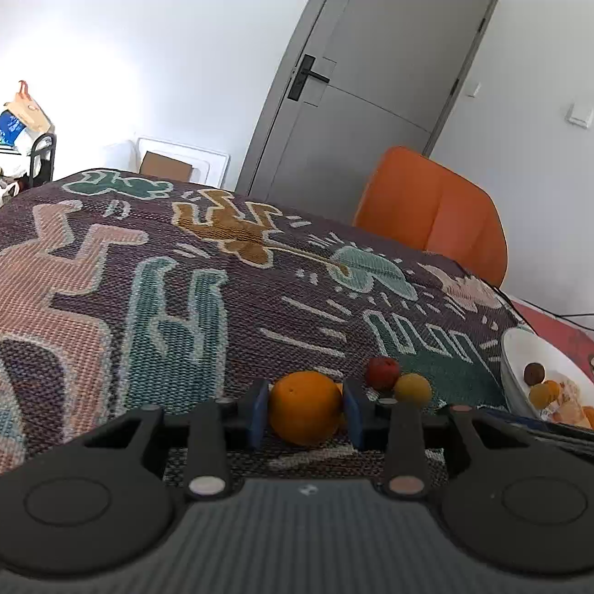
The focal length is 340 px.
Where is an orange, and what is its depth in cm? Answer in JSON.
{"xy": [304, 403], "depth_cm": 13.1}
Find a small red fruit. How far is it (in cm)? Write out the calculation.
Location: (383, 370)
Edge pixels: (365, 373), (400, 373)
Size in the image = 400 − 365 = 35 px
Physical size ≈ 2.4 cm
Depth = focal length × physical size ÷ size in the image = 340 × 2.4 ÷ 35 = 23.3 cm
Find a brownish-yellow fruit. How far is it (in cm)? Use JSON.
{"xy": [411, 386], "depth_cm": 21.0}
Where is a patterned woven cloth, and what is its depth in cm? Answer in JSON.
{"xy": [106, 294], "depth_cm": 19.7}
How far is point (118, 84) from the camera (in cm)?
114.9
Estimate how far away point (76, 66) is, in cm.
102.5
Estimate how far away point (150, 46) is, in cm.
108.0
